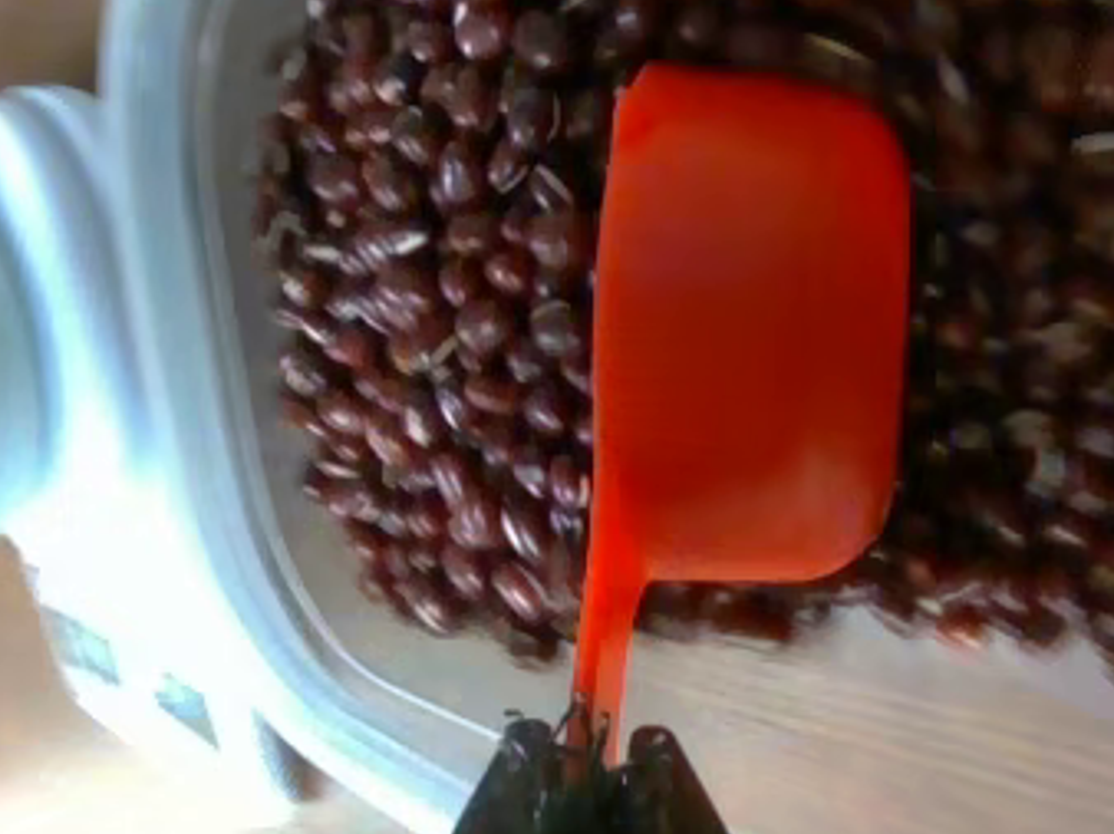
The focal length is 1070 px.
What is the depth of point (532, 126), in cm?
12.1
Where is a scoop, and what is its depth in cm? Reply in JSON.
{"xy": [756, 229], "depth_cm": 9.8}
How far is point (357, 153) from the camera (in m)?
0.140
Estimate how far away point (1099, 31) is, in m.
0.087
